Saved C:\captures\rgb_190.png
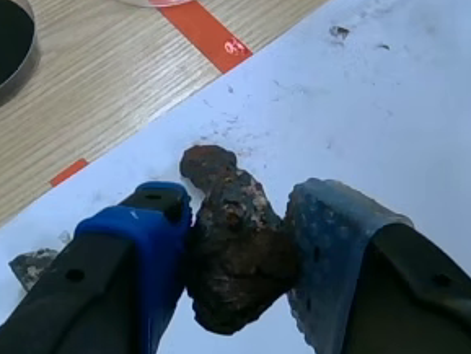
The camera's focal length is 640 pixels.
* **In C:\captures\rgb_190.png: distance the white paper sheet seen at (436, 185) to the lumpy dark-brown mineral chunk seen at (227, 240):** 18.5 centimetres
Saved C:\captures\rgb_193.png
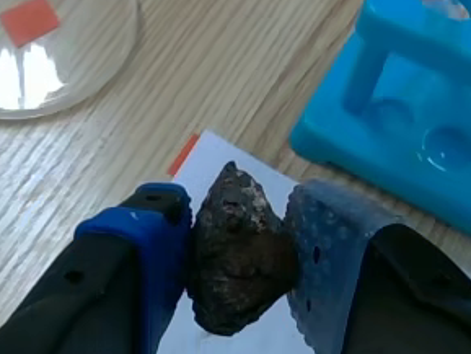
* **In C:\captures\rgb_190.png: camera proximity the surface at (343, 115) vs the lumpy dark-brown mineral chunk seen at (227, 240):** The lumpy dark-brown mineral chunk seen at (227, 240)
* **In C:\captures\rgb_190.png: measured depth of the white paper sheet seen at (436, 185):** 30.0 centimetres
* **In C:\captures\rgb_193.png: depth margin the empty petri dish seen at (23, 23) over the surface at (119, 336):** 14.6 centimetres
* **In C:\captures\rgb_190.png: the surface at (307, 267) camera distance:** 14.0 centimetres
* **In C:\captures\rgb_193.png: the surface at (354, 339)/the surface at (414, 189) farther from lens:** The surface at (414, 189)
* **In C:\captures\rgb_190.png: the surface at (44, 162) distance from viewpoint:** 29.9 centimetres
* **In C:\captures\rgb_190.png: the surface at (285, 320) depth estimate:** 26.6 centimetres
